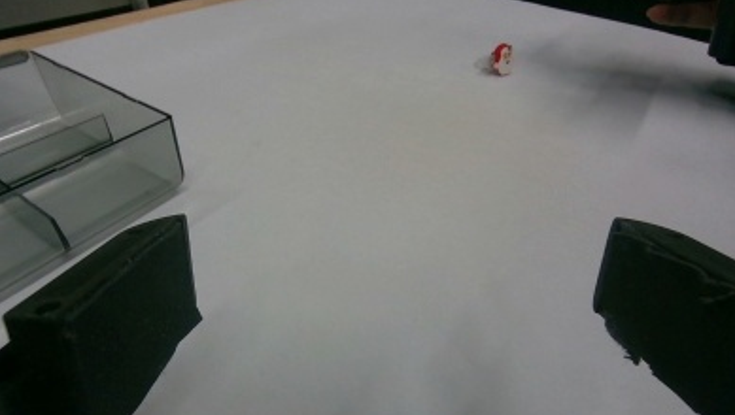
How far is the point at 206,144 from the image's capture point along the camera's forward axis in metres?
0.249

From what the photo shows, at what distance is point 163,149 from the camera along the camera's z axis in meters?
0.190

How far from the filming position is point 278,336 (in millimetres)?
155

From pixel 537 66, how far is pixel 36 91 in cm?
39.7

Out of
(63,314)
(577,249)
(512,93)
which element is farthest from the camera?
(512,93)

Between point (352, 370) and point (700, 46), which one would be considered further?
point (700, 46)

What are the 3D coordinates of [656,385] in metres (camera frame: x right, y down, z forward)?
(0.108, 0.067, 0.154)

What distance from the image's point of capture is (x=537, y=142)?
0.286 m

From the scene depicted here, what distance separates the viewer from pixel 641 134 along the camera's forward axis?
0.306 metres

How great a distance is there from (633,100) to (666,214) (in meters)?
0.160

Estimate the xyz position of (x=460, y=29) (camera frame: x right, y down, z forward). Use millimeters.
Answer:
(103, -199, 464)

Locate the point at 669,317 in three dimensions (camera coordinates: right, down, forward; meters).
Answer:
(0.050, 0.018, 0.068)

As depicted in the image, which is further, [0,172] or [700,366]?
[0,172]

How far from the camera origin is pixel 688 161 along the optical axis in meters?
0.283

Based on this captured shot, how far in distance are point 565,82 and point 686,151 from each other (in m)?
0.117

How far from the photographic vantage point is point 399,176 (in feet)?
0.791

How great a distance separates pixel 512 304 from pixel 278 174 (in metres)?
0.139

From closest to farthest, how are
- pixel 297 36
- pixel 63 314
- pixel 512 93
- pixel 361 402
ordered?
pixel 63 314 < pixel 361 402 < pixel 512 93 < pixel 297 36

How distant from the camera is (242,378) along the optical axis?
0.463ft

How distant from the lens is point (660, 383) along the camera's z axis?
0.155 m

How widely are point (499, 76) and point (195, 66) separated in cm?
26.1

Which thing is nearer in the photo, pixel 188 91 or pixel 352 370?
pixel 352 370

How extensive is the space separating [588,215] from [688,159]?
119 millimetres
